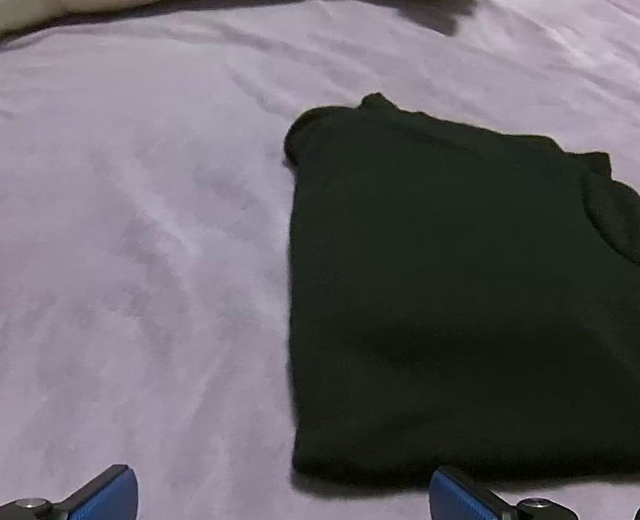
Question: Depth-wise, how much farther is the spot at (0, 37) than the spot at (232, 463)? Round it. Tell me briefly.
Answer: Looks like 37 centimeters.

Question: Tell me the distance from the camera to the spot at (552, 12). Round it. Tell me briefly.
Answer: That's 63 centimeters.

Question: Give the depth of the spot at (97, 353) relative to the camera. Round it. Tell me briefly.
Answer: About 27 centimeters.

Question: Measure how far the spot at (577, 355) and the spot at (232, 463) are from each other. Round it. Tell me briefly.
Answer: Roughly 17 centimeters.

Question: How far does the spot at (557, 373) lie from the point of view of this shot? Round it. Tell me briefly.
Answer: About 23 centimeters.

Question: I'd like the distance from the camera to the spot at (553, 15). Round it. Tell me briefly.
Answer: Maybe 62 centimeters.

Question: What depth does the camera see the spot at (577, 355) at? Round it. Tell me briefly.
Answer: About 24 centimeters.

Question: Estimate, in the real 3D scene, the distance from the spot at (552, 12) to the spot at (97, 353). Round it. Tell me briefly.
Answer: My estimate is 67 centimeters.

